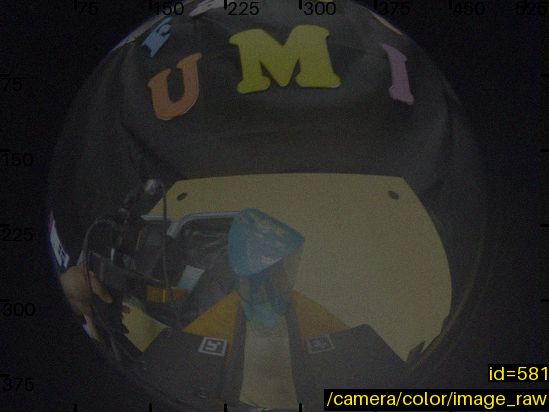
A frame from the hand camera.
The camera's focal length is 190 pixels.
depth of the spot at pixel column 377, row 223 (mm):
450
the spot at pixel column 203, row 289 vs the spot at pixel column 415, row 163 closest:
spot at pixel column 203, row 289
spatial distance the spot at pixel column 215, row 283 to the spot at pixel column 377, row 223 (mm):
458
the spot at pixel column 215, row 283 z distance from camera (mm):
351
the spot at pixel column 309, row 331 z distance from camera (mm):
79
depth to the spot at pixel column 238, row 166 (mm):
762
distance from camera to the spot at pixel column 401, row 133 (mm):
514
